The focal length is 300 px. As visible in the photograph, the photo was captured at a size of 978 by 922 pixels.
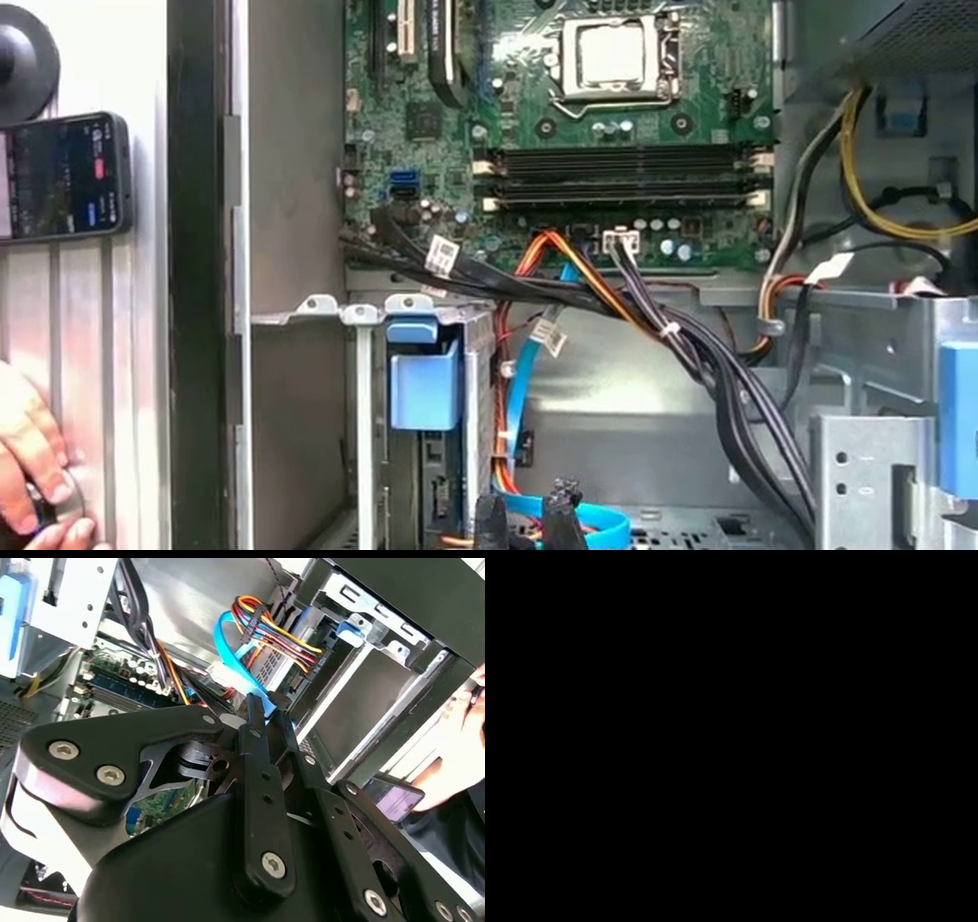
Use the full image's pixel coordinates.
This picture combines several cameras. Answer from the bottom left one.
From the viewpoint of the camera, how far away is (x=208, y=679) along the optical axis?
0.30 meters

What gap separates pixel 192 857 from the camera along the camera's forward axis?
6.5 cm

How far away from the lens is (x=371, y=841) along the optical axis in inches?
4.01

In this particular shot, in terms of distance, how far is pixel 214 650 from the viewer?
344 millimetres

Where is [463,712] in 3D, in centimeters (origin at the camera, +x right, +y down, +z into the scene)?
(29.7, -3.4, 39.6)

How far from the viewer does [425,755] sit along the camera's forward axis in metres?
0.47

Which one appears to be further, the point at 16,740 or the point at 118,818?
the point at 16,740

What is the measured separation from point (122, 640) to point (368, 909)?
330 mm

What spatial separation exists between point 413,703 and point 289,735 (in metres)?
0.12

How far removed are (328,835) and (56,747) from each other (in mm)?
73

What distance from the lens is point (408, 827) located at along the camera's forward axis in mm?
644

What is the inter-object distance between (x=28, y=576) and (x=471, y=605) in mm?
240

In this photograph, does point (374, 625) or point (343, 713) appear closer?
point (374, 625)

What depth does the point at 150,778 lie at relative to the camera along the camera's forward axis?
9.5 cm

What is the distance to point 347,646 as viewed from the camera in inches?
7.83

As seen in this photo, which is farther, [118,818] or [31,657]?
[31,657]

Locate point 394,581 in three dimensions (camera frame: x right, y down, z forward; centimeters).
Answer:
(8.2, -8.4, 15.9)

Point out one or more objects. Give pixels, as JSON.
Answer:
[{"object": "blue cable", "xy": [229, 652]}]
